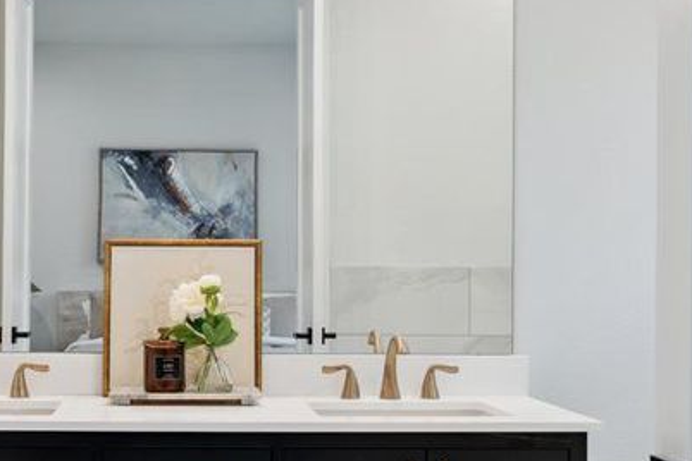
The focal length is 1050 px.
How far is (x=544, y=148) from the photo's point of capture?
2902 mm

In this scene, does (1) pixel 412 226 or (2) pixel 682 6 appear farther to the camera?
(1) pixel 412 226

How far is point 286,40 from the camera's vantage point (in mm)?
2800

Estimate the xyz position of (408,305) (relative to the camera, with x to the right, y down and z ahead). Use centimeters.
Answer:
(16, 20, 279)

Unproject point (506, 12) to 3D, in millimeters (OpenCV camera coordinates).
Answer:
(416, -573, 2889)

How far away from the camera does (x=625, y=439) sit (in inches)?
115

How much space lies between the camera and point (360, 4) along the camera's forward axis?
2.83 m

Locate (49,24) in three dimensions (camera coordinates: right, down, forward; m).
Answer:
(-0.78, -0.54, 2.70)

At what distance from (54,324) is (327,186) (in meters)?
0.81

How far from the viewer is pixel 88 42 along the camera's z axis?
272 centimetres

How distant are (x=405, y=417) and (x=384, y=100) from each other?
83 centimetres

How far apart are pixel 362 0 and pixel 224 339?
3.19 ft

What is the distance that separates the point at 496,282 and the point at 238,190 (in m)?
0.72

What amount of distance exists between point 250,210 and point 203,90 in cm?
34

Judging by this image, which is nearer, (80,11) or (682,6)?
(682,6)

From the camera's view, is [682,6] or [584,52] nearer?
[682,6]

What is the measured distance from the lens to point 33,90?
8.80 feet

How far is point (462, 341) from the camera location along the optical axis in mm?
2816

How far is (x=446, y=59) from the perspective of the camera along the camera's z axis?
286cm

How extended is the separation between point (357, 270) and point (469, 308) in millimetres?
310

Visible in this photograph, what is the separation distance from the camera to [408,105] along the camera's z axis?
2834 mm
